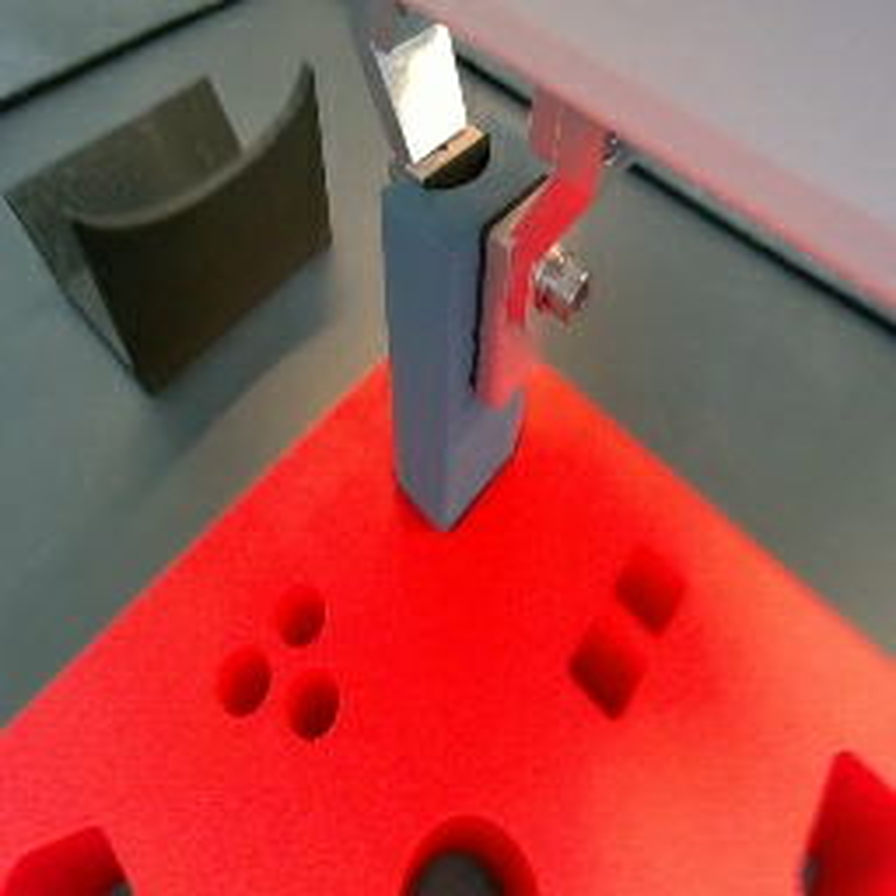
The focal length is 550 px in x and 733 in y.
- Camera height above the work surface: 202 millimeters
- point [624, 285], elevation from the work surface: 0 millimeters
